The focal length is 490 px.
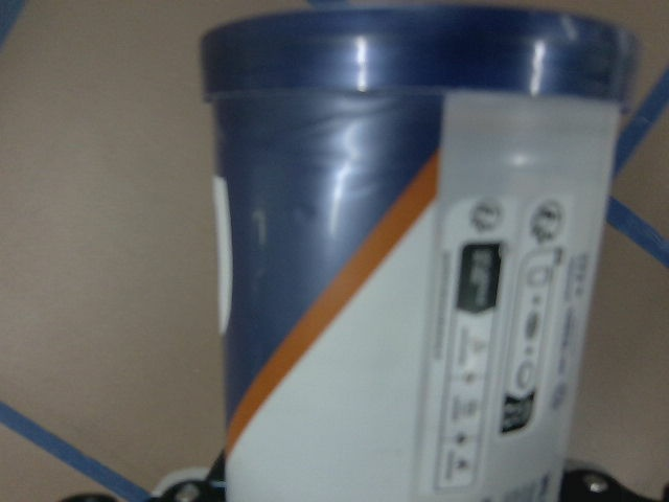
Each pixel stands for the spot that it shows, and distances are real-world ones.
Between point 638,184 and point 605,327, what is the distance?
0.07 meters

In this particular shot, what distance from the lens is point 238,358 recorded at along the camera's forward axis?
9.5 cm

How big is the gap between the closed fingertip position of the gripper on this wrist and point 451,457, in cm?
7.6

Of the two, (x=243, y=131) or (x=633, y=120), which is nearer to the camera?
(x=243, y=131)

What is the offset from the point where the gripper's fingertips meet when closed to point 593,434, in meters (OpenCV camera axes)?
(0.111, 0.030, 0.072)

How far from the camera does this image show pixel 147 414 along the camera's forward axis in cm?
22.8

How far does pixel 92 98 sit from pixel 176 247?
0.07 m

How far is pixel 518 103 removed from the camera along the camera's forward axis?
0.244ft

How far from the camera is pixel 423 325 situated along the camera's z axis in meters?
0.08

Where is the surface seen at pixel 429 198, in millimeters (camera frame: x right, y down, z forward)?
(14, -8, 75)

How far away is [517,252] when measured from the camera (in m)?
0.08

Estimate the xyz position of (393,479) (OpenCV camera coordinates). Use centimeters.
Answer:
(1.0, 4.1, 8.7)

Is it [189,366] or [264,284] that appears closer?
[264,284]

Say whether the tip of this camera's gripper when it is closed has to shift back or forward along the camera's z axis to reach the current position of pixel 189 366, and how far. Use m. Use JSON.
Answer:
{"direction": "forward", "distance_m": 0.064}

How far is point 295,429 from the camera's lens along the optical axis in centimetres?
8.7

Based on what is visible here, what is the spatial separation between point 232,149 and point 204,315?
5.76 inches

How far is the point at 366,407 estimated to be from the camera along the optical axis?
0.08 meters

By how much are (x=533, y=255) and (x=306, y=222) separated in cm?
3.9

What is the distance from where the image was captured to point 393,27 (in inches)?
2.81

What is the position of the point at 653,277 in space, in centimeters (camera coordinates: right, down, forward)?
(14.5, 1.1, 22.0)

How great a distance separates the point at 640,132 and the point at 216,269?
0.640ft

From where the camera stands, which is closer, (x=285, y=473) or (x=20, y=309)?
(x=285, y=473)

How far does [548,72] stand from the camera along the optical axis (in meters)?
0.07

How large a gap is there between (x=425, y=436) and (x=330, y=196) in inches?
1.80

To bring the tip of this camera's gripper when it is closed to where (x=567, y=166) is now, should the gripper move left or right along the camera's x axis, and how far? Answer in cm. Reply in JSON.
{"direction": "right", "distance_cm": 3.0}
